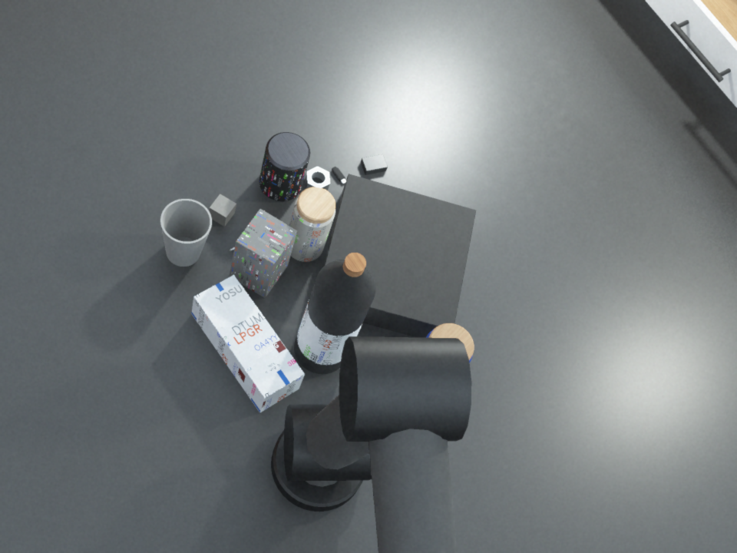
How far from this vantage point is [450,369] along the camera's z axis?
3.849 feet

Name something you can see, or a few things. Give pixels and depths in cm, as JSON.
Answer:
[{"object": "block", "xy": [374, 164], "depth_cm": 200.6}, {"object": "bottle", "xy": [334, 312], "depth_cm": 162.6}]

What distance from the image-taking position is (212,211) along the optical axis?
74.51 inches

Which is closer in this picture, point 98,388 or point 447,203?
point 98,388

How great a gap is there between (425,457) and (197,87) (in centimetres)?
105.8

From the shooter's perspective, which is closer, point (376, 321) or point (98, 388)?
point (98, 388)

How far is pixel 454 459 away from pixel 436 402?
0.667 metres

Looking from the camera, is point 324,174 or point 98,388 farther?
point 324,174

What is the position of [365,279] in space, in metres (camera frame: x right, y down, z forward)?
(-0.005, 0.004, 1.607)

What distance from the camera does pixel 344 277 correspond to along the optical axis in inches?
62.63

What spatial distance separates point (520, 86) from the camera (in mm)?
2165

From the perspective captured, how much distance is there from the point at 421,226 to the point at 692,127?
641mm

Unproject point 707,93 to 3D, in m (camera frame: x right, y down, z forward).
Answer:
(0.666, -0.360, 2.247)

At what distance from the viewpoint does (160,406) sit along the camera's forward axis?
5.756 feet

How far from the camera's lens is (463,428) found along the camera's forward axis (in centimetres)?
118.4

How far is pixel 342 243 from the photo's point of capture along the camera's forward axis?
1869 millimetres

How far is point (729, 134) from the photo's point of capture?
2.211 m

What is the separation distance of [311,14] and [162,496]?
3.130ft
